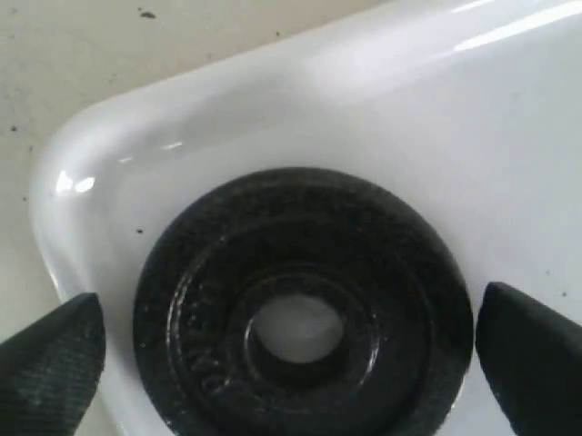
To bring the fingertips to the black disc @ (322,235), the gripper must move 0.4 inches to the right, 0.9 inches up and 0.1 inches forward.
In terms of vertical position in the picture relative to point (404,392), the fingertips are further up.
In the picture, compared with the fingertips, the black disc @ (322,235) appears higher.
